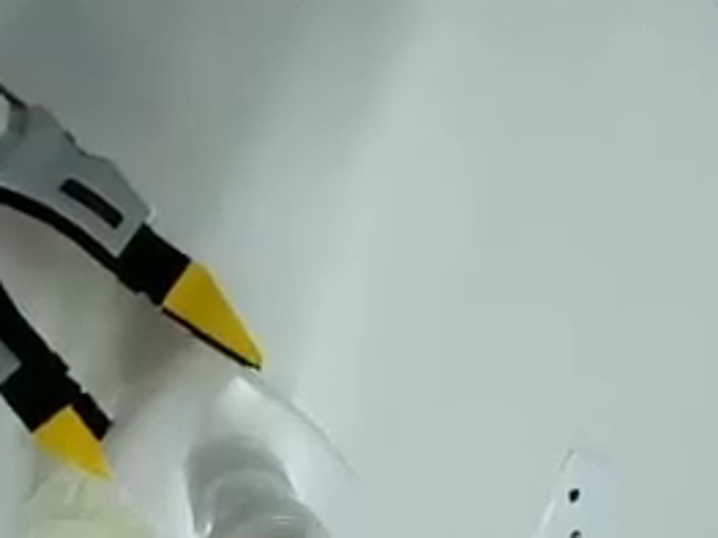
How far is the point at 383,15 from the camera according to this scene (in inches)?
12.85

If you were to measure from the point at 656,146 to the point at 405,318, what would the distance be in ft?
0.845

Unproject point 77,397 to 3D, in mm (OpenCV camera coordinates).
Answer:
(-106, 49, 195)

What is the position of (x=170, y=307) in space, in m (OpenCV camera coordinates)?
(-0.069, 0.014, 0.201)

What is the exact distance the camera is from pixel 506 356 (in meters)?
0.347

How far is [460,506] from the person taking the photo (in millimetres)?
336

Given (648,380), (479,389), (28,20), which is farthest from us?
(648,380)

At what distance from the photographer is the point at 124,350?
273 mm

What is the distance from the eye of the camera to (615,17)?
395mm

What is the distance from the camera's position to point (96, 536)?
261 millimetres

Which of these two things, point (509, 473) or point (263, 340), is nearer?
point (263, 340)

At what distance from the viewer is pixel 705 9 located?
0.444 metres

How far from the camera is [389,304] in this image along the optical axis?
1.054 feet

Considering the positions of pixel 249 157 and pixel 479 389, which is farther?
pixel 479 389

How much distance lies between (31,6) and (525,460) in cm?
41.1

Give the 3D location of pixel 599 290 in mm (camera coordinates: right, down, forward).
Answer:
(169, 13, 375)

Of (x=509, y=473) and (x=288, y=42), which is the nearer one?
(x=288, y=42)

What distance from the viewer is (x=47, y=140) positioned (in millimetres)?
180

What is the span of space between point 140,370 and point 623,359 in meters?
0.326

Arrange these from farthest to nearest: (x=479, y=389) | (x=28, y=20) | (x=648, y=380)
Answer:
(x=648, y=380), (x=479, y=389), (x=28, y=20)

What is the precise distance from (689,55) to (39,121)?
0.504 m

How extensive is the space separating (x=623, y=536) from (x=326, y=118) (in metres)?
0.384

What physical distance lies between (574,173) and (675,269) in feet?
0.415
